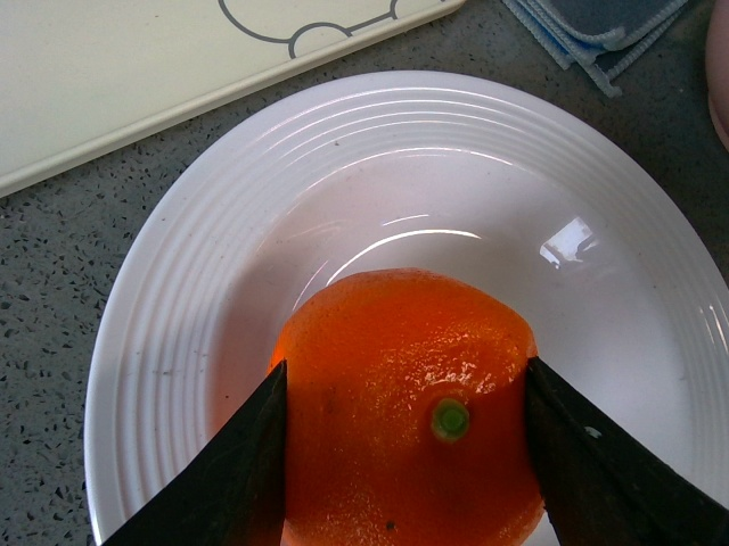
The camera sees the surface at (600, 414) at a depth of 8 cm.
Relative to the camera, the surface at (437, 205) is deeper than the round bright orange mandarin at (406, 387) by 8 cm.
The camera's distance to the surface at (293, 410) comes out to 9 cm.
Comparing the surface at (108, 495) with the surface at (676, 398), the nearer to the camera is the surface at (108, 495).
The z-distance from the camera to the surface at (599, 76) is 23 cm.
Relative to the camera, the surface at (306, 109) sits at a depth of 15 cm.
The distance from the surface at (676, 398) to the round bright orange mandarin at (406, 387) is 13 cm.
